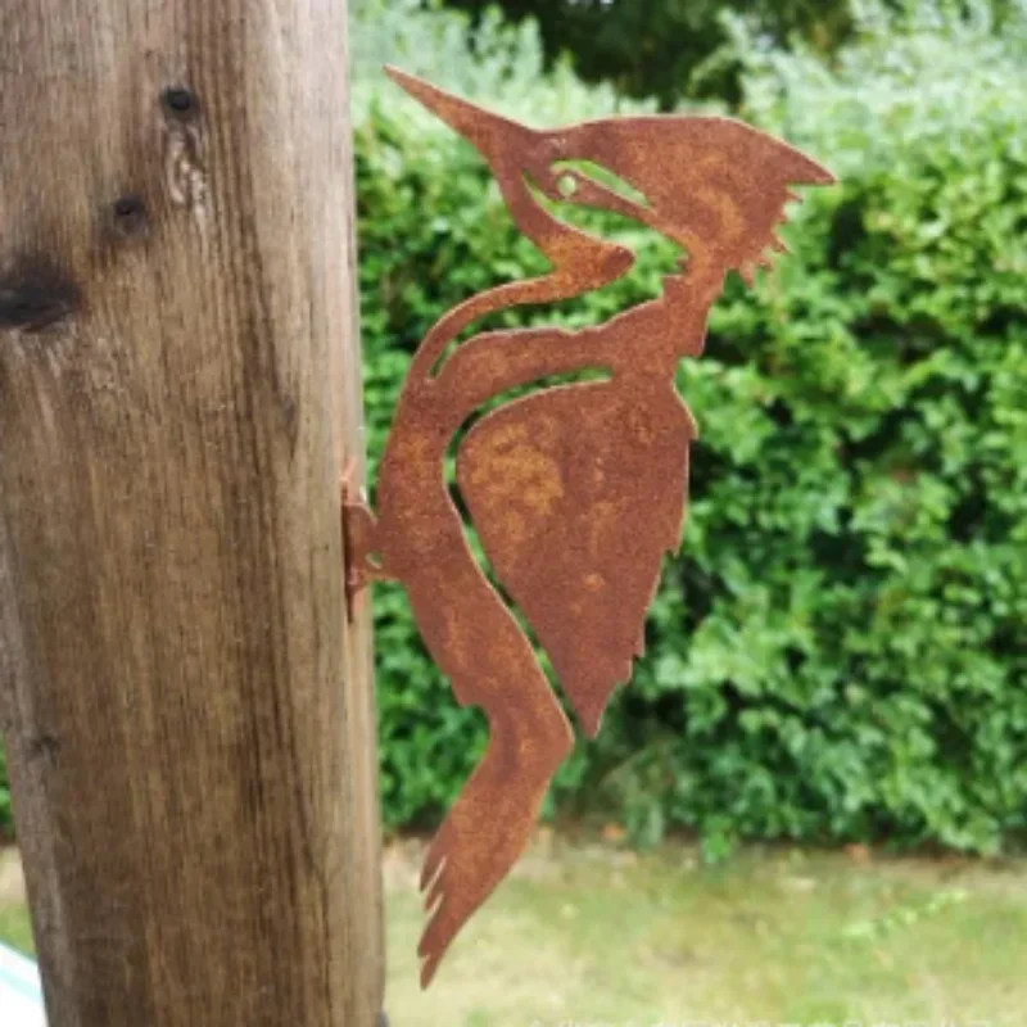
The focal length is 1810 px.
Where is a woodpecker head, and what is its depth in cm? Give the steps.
Location: (656, 172)
Opposite edges: (394, 80), (833, 180)
Size in pixels = sqrt((833 - 394)**2 + (180 - 80)**2) = 450 px
Actual size ~ 10.2 cm
Distance from the camera = focal length * actual size / size in pixels = 1810 * 10.2 / 450 = 41.0 cm
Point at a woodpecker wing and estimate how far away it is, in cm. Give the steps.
Location: (580, 519)
Opposite edges: (580, 385), (591, 734)
Size in pixels = sqrt((591 - 580)**2 + (734 - 385)**2) = 349 px
Actual size ~ 8.1 cm
Distance from the camera = focal length * actual size / size in pixels = 1810 * 8.1 / 349 = 42.0 cm
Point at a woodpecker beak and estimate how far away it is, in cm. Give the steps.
Location: (467, 118)
Opposite edges: (385, 69), (521, 150)
Size in pixels = sqrt((521 - 385)**2 + (150 - 69)**2) = 158 px
Actual size ~ 3.6 cm
Distance from the camera = focal length * actual size / size in pixels = 1810 * 3.6 / 158 = 41.2 cm
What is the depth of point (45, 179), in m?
0.38
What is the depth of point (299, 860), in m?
0.42
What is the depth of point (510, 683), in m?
0.43
